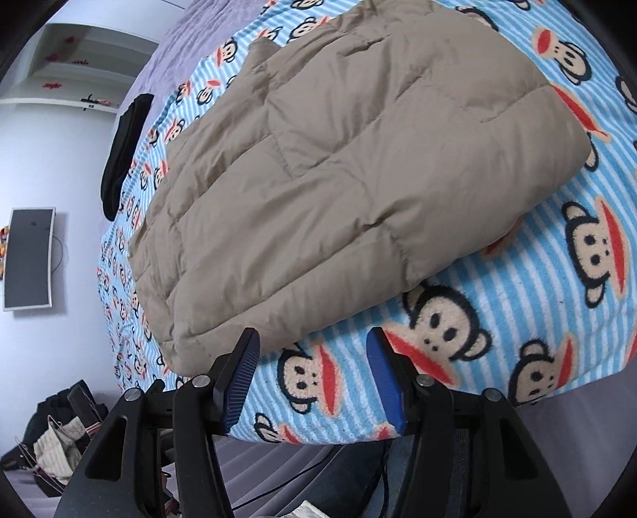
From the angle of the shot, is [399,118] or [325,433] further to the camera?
[325,433]

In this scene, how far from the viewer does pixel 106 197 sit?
609 mm

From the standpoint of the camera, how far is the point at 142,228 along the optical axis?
33.6cm

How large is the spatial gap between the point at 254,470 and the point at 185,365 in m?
0.63

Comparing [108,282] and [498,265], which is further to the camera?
[108,282]

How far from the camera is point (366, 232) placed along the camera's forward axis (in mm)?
131

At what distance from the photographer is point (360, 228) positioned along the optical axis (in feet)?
0.43

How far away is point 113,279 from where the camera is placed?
0.65 m

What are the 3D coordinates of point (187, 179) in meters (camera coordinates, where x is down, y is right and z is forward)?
(-0.095, -0.127, 0.216)

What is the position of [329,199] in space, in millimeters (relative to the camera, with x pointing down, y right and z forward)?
(-46, 11, 150)

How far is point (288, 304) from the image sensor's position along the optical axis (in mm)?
164

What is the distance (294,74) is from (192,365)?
34.3 centimetres

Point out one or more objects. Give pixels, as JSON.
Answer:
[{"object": "monitor", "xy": [28, 259]}]

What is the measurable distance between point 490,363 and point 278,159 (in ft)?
0.72

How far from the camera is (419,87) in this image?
11.0 centimetres

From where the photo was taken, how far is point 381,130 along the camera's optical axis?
0.13 metres

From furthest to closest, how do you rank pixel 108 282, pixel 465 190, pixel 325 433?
pixel 108 282 → pixel 325 433 → pixel 465 190

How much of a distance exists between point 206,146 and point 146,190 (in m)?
0.41
